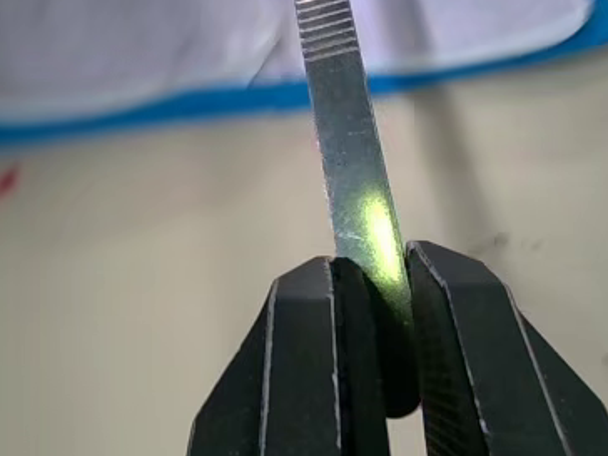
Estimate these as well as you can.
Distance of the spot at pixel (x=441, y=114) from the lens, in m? 0.175 m
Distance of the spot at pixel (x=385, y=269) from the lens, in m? 0.093 m
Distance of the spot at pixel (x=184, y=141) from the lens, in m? 0.167 m
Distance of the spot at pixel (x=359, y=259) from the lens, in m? 0.095 m
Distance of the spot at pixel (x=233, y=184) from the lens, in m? 0.166 m
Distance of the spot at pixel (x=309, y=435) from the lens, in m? 0.061 m
